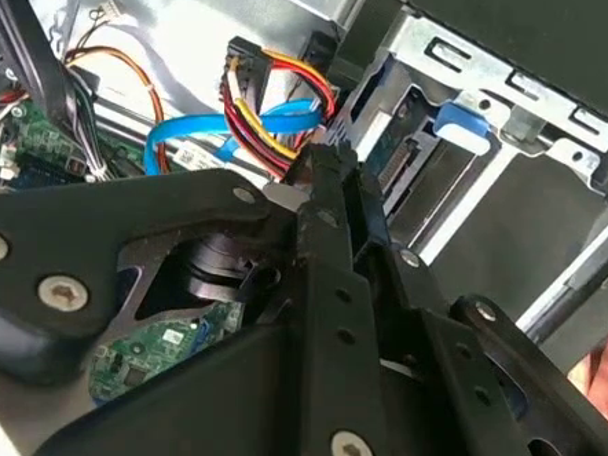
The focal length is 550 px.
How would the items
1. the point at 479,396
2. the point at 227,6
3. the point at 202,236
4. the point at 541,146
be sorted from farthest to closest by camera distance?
the point at 227,6, the point at 541,146, the point at 202,236, the point at 479,396

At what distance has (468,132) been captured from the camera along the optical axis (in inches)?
6.20

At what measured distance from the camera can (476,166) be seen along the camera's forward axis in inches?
6.89

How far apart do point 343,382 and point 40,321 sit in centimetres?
3.8

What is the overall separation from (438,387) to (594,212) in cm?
13.0

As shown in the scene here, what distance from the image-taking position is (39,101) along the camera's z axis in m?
0.20

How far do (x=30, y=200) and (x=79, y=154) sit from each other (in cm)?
25.6

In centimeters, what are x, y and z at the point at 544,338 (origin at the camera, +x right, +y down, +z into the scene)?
(8.2, 3.8, 18.8)

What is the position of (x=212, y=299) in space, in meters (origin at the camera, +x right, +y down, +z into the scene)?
(-0.018, 0.014, 0.109)

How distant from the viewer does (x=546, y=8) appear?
0.13 metres

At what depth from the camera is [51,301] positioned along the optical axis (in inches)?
2.64

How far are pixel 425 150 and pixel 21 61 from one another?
5.39 inches

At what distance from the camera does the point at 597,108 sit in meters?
0.14

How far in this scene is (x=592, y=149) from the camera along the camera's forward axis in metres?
0.17

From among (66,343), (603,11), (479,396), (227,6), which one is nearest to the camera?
(66,343)

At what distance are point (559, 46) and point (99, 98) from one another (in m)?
0.26

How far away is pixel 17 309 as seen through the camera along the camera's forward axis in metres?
0.06

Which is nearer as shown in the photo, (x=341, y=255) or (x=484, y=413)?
(x=484, y=413)

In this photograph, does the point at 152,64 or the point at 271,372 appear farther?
the point at 152,64

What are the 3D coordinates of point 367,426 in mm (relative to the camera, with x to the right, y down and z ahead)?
(8, 24, 68)

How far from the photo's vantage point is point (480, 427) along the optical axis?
0.08 m

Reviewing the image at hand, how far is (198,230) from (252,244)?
1.5 centimetres

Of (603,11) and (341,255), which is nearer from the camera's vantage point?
(341,255)
